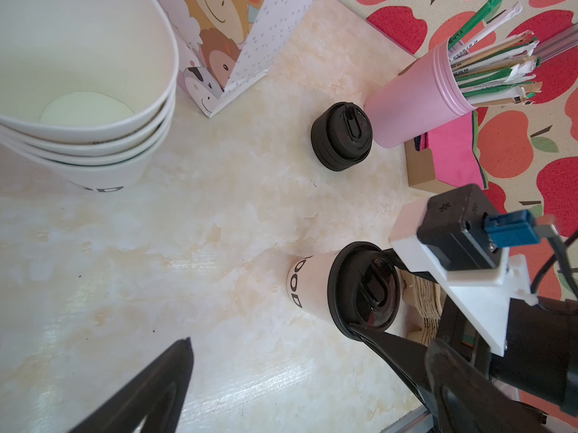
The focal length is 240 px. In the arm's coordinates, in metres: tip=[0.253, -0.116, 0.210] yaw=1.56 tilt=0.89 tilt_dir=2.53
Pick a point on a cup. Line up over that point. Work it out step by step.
Cup: at (310, 287)
Going straight down, the gripper lands at: (200, 301)
Gap right in the image: about 0.092 m
Gap up in the image: about 0.013 m
Image right, in the arm's axes = (cos(yaw), sin(yaw)) = (cos(1.56), sin(1.56)) = (0.011, 1.000)
Image up, in the arm's axes = (-sin(yaw), cos(yaw)) = (-1.000, 0.011)
Move = gap right * image right + gap up * image up = 0.092 * (0.011, 1.000) + 0.013 * (-1.000, 0.011) = (-0.012, 0.092) m
New position = tip + move = (0.253, -0.116) + (-0.012, 0.092) = (0.241, -0.024) m
Distance to move = sqrt((-0.012)^2 + 0.092^2) = 0.093 m
Lined up before moving (within 0.02 m)? 0.093 >= 0.02, so no
